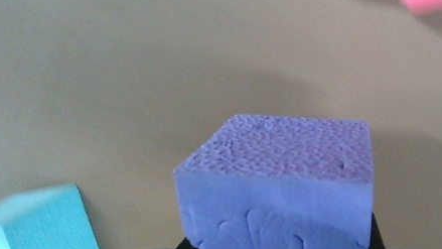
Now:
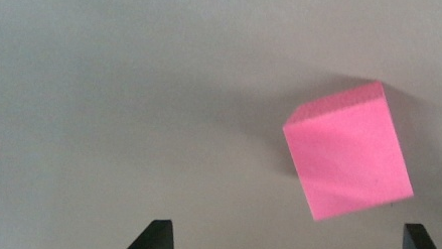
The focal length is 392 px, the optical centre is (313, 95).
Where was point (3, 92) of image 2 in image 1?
out of view
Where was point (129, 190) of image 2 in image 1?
[156, 10]
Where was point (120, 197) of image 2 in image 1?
[144, 19]
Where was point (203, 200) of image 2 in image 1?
[247, 29]
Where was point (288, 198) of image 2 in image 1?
[358, 34]
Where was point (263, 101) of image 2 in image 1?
out of view
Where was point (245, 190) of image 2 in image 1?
[302, 19]
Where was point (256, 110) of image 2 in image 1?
out of view
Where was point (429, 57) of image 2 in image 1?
out of view
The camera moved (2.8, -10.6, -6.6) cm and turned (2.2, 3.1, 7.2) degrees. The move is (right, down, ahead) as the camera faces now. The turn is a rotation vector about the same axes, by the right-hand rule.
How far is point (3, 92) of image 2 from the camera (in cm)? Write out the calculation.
Same point in image 1: out of view, so can't triangulate
Depth ≈ 30.7 cm
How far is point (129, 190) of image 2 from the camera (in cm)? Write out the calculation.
Same point in image 1: (156, 10)
Lens distortion: small
With the camera's turn undone = (156, 10) rotated by (-2.2, -3.1, -7.2) degrees = (123, 46)
Disparity in y = 46 - 190 = -144 px
Pixels from centre = 46 - 95 = -49 px
Depth = (focal length * move down - pixels from centre * move ahead) / disparity = (392 * (-10.6) - (-49) * (-6.6)) / (-144) = (-4155.2 - 323.4) / (-144) = -4478.6 / (-144) = 31.1 cm
